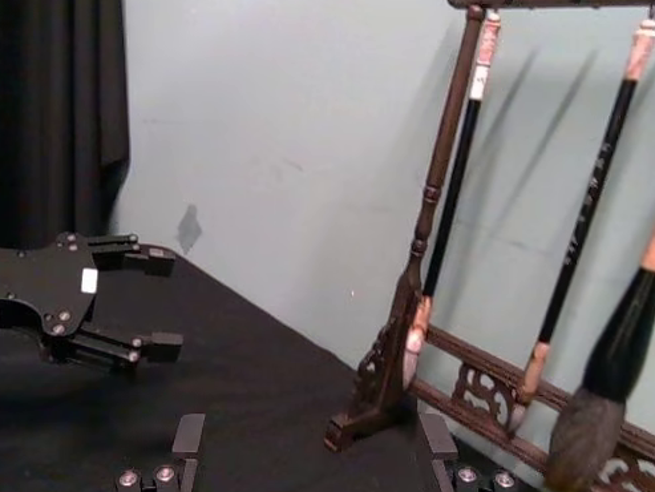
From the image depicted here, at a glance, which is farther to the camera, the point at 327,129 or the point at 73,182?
the point at 73,182

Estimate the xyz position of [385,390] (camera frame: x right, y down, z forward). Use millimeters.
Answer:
(46, 115, 417)

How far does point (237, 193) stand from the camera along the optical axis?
26.29 inches

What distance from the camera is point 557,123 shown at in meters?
0.379

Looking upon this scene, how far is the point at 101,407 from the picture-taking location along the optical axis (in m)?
0.398

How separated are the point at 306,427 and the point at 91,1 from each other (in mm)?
770

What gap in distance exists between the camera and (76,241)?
0.331 metres

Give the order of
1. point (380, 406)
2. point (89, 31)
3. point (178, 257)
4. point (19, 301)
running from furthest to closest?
point (89, 31)
point (178, 257)
point (380, 406)
point (19, 301)

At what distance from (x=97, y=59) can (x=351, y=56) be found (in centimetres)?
54.8

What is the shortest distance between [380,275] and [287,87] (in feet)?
0.789

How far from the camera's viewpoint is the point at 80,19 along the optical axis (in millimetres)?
828

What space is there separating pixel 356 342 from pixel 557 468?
9.86 inches

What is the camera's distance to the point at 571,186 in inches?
14.76

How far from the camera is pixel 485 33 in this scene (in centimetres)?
33.2

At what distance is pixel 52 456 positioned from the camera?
33.7cm

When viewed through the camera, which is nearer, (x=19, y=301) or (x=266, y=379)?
(x=19, y=301)

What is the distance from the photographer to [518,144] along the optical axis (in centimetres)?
40.1

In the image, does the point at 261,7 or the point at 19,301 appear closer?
the point at 19,301

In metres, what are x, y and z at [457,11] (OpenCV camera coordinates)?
(0.103, -0.188, 0.433)

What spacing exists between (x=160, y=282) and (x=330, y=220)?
25.9cm

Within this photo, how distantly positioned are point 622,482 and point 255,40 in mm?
554

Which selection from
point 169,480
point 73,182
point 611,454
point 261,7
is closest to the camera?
point 169,480

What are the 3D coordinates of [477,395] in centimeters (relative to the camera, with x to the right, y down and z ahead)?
(10.4, 10.5, 37.0)
